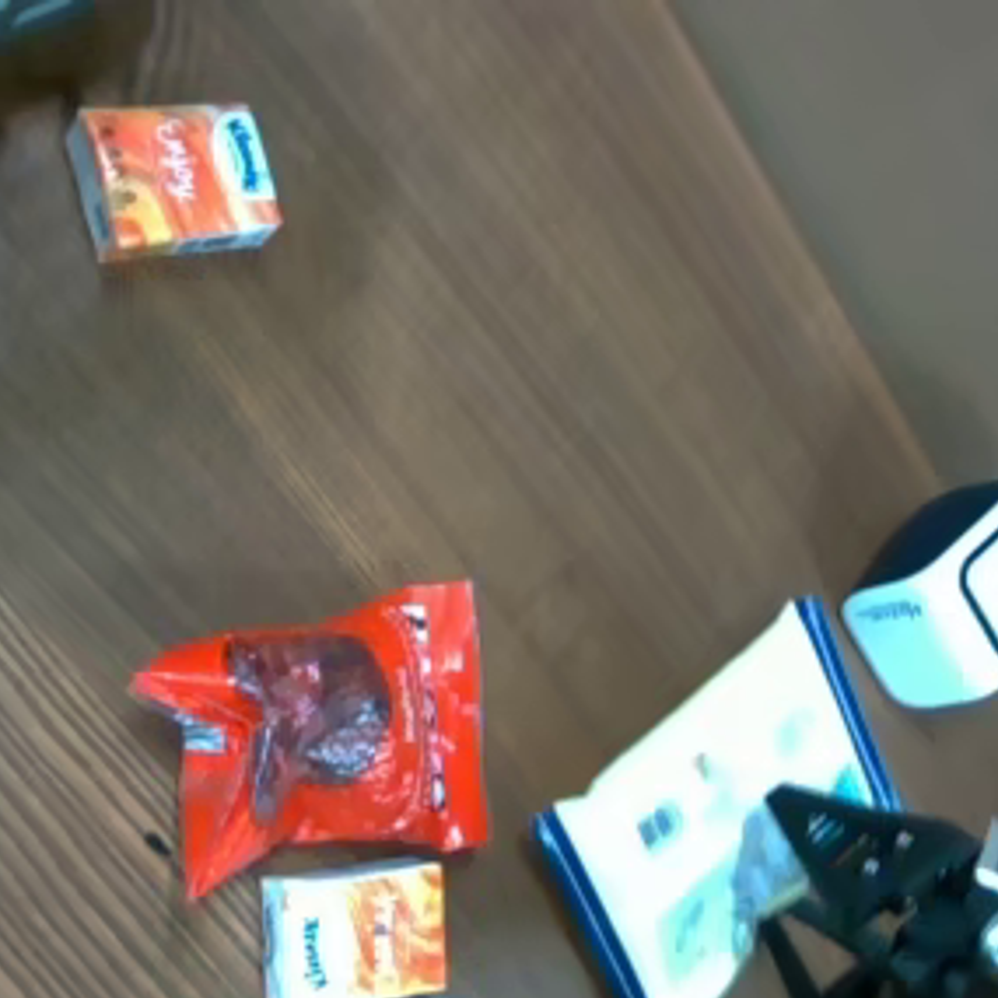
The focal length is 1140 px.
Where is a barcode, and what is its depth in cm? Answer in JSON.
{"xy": [667, 821], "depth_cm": 55.1}
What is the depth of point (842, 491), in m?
0.670
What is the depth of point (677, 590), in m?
0.592
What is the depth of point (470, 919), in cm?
50.6
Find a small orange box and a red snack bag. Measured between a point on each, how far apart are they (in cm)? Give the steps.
Small orange box: pixel (169, 162), depth ≈ 43.6 cm
Red snack bag: pixel (330, 712), depth ≈ 42.6 cm
Difference across the image ≈ 22.0 cm
Depth difference = 43.6 - 42.6 = 1.0 cm
Total distance = √(difference across the image² + depth difference²) = √(22.0² + 1.0²) = 22.0 cm
